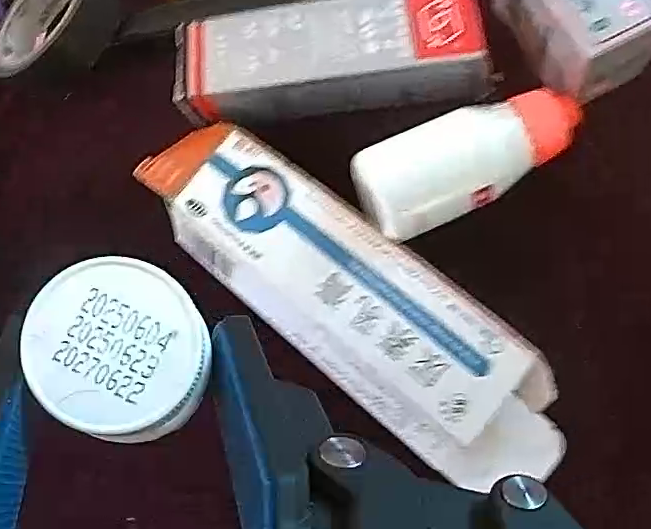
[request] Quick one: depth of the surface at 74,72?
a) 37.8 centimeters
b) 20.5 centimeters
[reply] b
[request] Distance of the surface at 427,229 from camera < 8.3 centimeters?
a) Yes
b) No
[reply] b
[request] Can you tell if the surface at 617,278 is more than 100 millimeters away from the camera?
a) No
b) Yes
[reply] b
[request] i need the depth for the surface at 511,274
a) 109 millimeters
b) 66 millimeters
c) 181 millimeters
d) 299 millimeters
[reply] c
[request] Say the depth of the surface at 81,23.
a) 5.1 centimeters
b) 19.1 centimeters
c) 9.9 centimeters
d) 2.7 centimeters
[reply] b
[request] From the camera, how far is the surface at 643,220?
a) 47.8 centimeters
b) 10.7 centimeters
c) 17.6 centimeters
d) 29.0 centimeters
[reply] c
